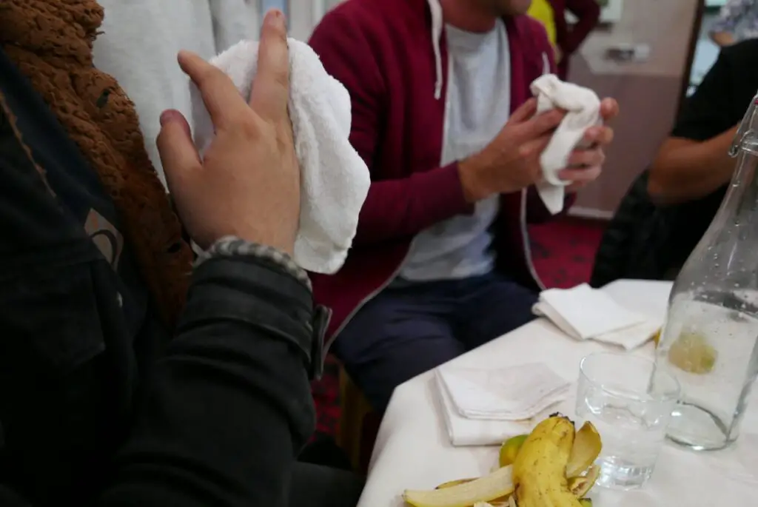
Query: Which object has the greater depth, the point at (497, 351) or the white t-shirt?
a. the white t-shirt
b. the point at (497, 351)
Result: a
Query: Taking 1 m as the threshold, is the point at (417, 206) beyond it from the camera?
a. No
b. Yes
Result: b
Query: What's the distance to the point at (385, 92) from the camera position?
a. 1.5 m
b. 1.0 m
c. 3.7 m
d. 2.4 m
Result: a
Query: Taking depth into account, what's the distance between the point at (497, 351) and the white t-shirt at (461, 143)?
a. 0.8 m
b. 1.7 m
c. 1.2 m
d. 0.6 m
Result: d
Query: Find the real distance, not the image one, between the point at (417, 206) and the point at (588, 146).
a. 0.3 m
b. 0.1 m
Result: a
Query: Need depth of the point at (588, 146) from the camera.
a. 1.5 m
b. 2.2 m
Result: a
